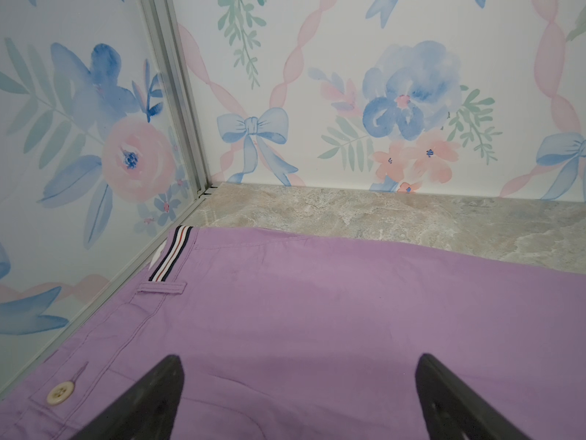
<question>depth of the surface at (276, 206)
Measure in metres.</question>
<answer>Around 0.417 m.</answer>
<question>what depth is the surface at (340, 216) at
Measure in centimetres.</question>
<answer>Maybe 38.3 cm.</answer>
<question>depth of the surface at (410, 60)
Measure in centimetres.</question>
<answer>37.7 cm, roughly.</answer>
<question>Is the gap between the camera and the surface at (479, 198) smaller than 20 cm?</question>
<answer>no</answer>
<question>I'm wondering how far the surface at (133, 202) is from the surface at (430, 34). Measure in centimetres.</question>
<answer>I'd say 50.9 cm.</answer>
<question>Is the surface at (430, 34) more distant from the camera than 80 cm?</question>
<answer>no</answer>
